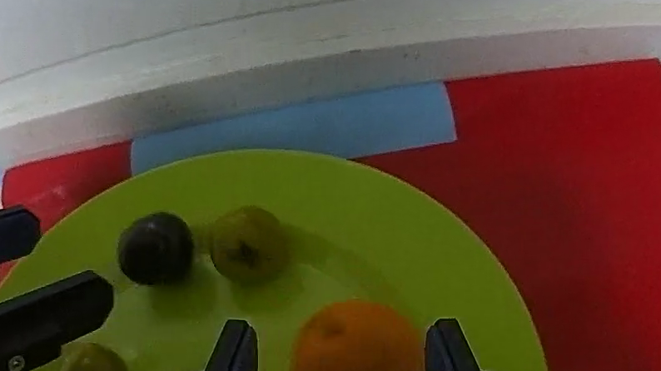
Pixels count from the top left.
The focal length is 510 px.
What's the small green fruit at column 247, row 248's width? 1.2 inches
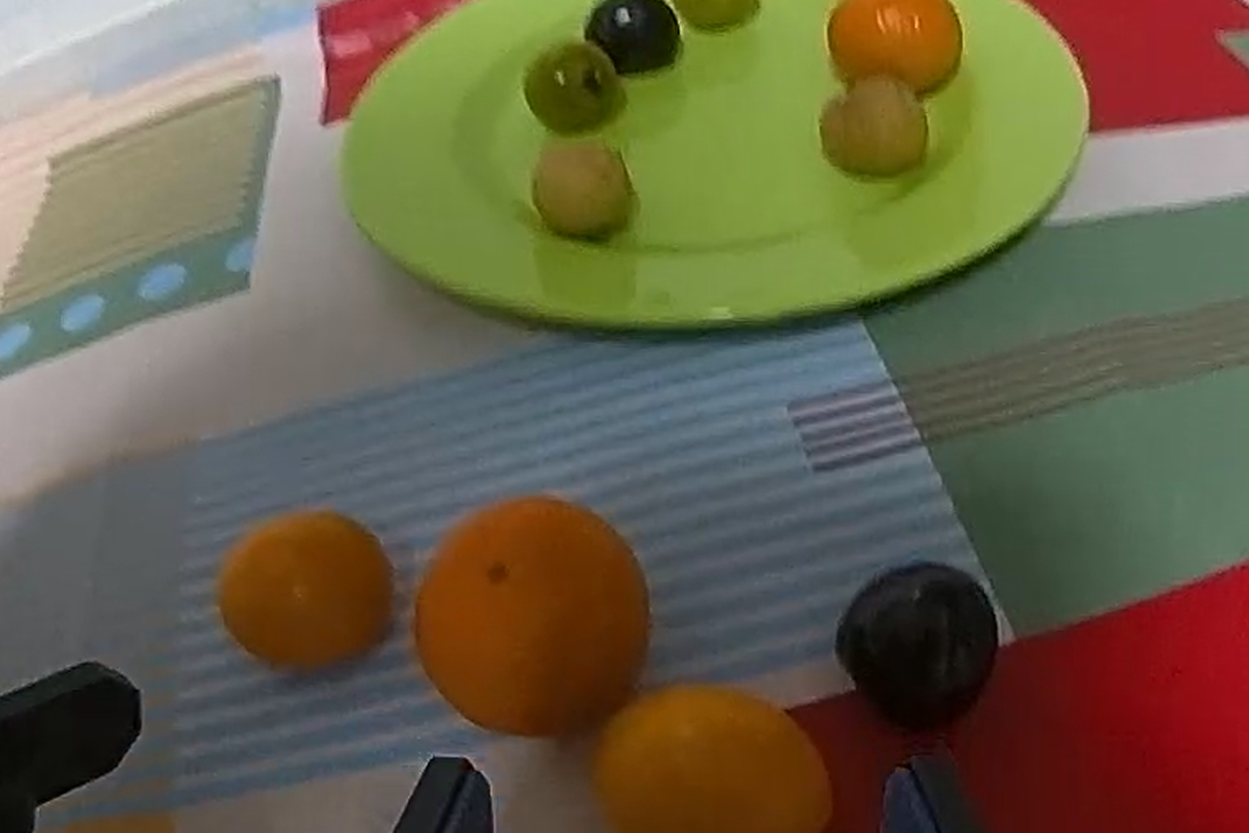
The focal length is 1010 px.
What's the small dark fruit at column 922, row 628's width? 1.1 inches
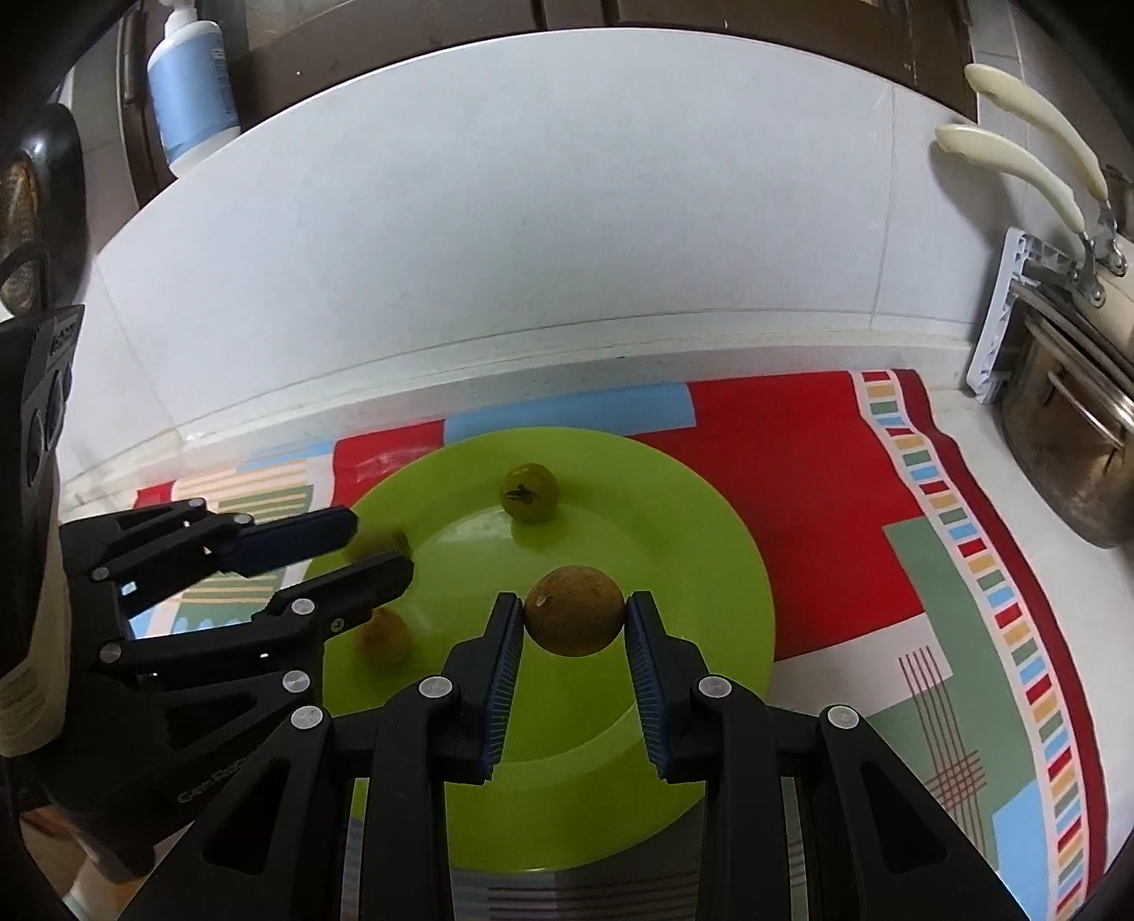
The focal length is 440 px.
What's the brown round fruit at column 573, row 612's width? 1.0 inches
